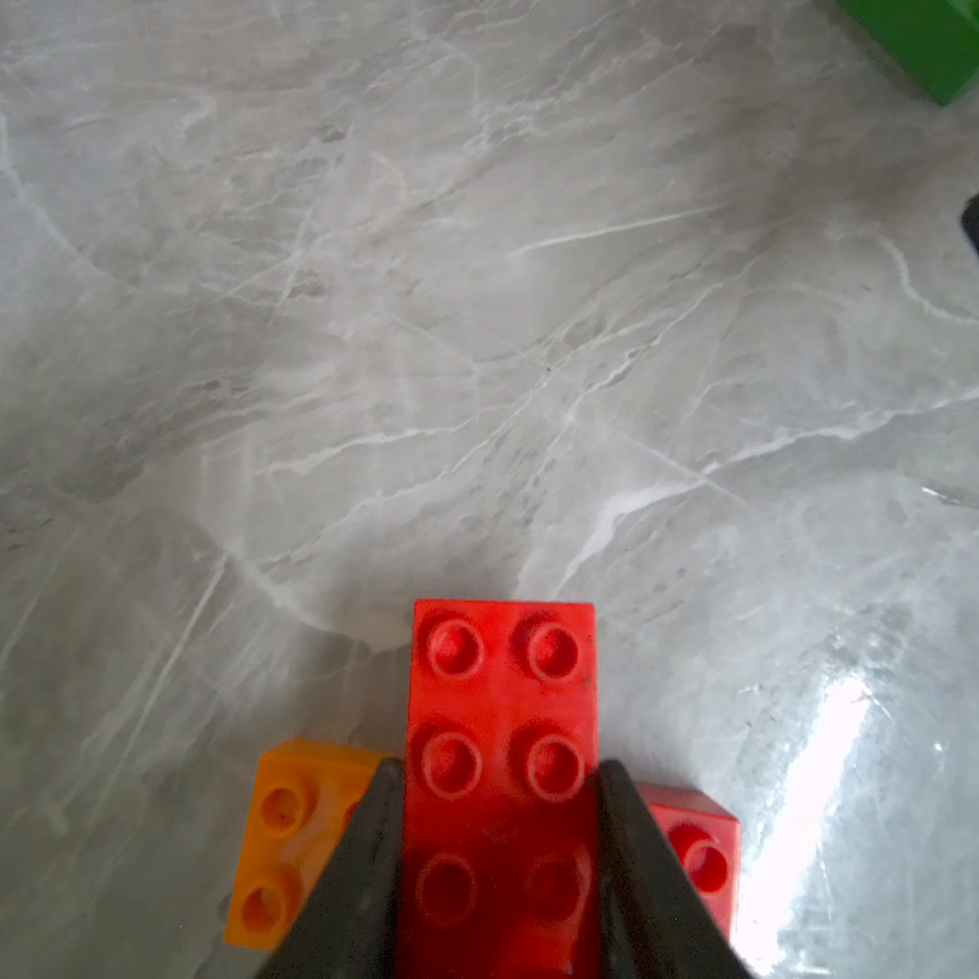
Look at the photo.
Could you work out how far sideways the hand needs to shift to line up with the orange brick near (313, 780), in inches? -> left 1.5 in
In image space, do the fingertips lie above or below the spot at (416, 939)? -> above
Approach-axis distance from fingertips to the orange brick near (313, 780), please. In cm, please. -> ~1.2 cm
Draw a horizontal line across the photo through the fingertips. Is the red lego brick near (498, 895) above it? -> no
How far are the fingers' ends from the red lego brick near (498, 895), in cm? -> ~1.5 cm
